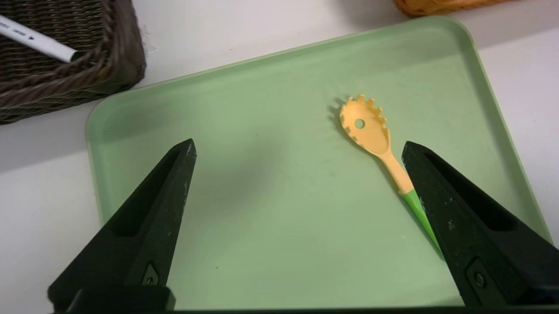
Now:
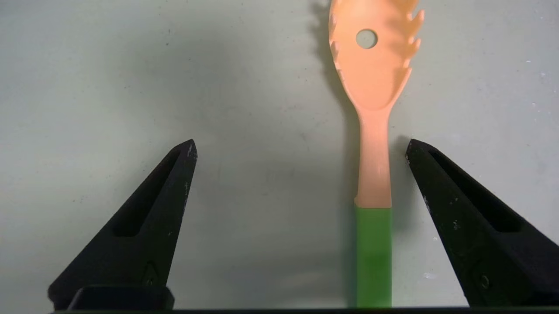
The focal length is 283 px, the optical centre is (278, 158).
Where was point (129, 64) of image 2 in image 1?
[237, 148]
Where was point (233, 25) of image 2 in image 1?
[290, 125]
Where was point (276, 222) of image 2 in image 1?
[324, 220]
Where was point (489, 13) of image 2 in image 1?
[409, 111]
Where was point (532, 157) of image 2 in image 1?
hidden
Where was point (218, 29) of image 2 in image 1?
[282, 127]
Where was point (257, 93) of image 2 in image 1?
[306, 157]
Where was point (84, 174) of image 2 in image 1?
[218, 208]
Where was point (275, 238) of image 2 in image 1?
[325, 229]
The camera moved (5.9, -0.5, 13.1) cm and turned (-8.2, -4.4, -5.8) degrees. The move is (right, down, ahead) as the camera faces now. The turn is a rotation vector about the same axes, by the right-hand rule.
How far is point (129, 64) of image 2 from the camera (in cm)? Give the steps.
Match in image 1: (237, 148)
Lens distortion: small
Without the rotation = (237, 148) rotated by (8.2, 4.4, 5.8) degrees = (262, 104)
Disparity in x = 262 - 129 = 133 px
Pixels from centre = 262 - 278 = -16 px
Depth = (focal length * move right - pixels from centre * move ahead) / disparity = (283 * 5.9 - (-16) * 13.1) / 133 = (1669.7 - (-209.6)) / 133 = 1879.3 / 133 = 14.1 cm
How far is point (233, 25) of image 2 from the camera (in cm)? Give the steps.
Match in image 1: (290, 125)
Lens distortion: small
Without the rotation = (290, 125) rotated by (8.2, 4.4, 5.8) degrees = (318, 85)
Disparity in x = 318 - 233 = 85 px
Pixels from centre = 318 - 278 = 40 px
Depth = (focal length * move right - pixels from centre * move ahead) / disparity = (283 * 5.9 - 40 * 13.1) / 85 = (1669.7 - 524) / 85 = 1145.7 / 85 = 13.5 cm
